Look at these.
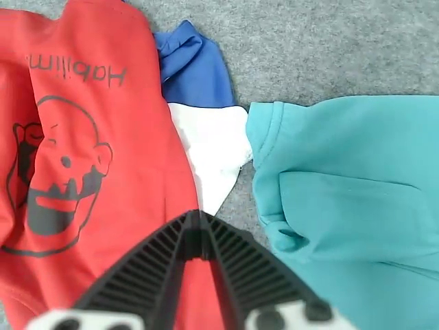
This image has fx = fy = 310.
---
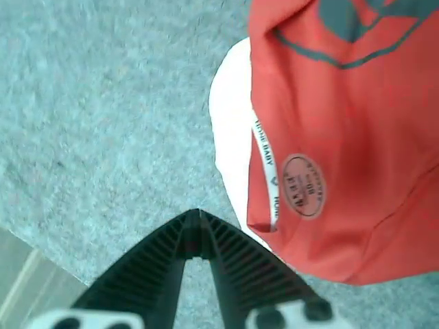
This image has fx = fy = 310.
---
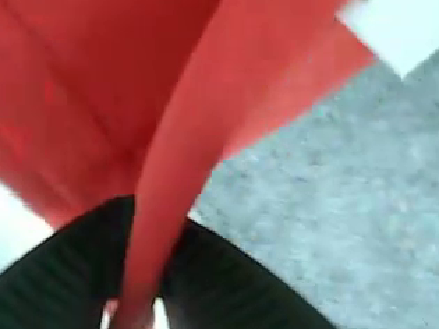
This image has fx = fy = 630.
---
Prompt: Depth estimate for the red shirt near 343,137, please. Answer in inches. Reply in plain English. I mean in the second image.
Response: The red shirt near 343,137 is at a depth of 7.0in.

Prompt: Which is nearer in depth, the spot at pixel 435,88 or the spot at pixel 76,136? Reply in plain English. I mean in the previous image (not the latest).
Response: Looking at the spot at pixel 435,88 and the spot at pixel 76,136, what sits nearer the lens is the spot at pixel 435,88.

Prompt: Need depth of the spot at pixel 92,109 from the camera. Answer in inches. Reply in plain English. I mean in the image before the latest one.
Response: From the lens, the spot at pixel 92,109 is about 9.5in away.

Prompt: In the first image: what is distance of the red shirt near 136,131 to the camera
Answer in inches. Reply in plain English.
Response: The depth at the red shirt near 136,131 is 9.1in.

